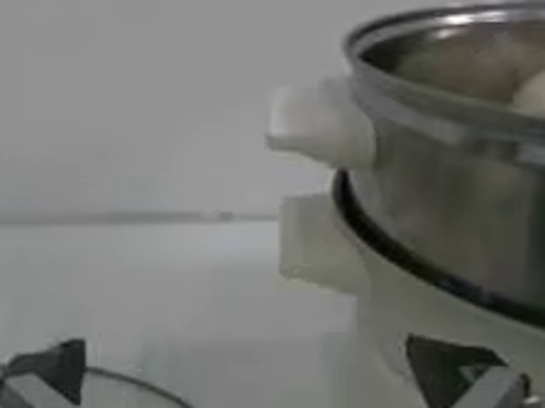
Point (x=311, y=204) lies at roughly 42cm from the camera.
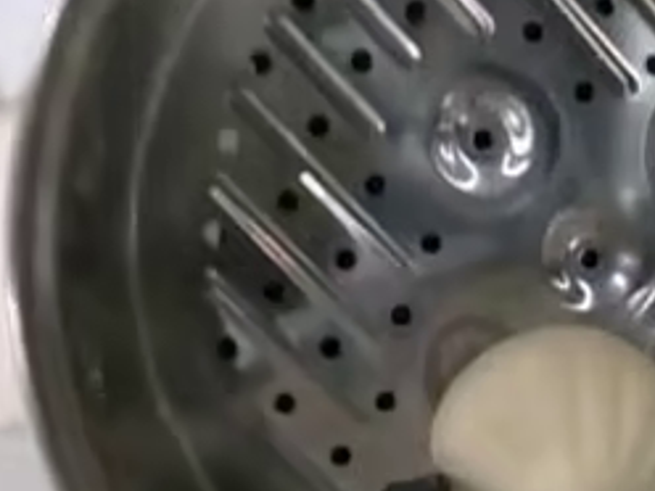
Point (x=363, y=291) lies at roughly 27cm from the camera.
